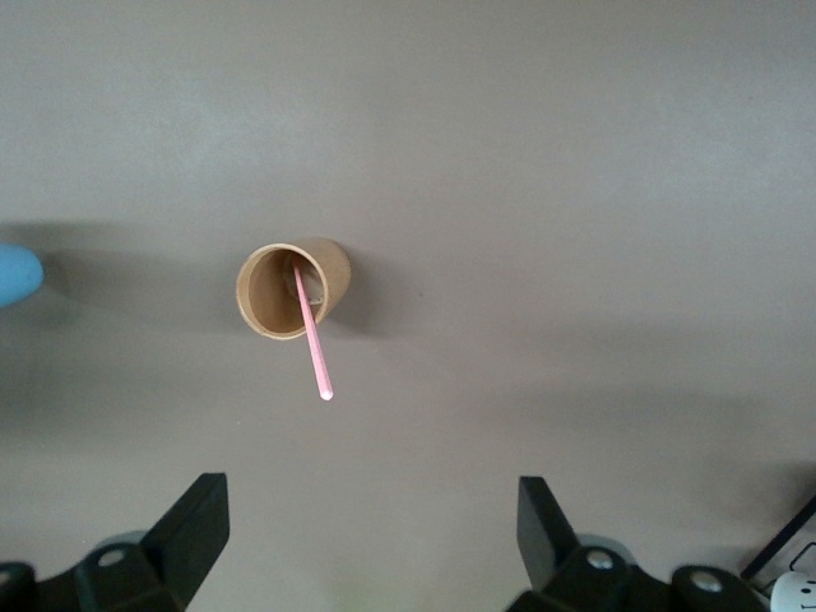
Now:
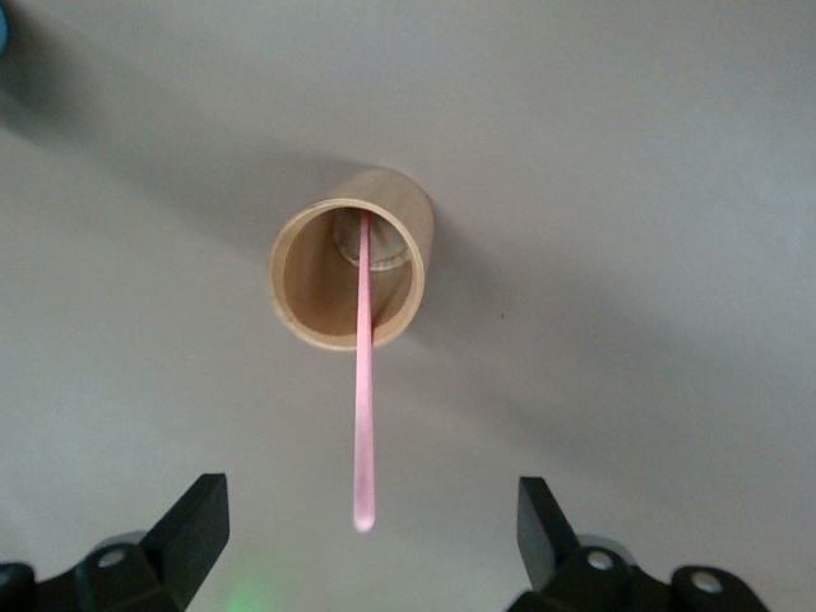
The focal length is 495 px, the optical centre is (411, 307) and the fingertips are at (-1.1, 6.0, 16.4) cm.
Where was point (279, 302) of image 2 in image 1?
[250, 320]
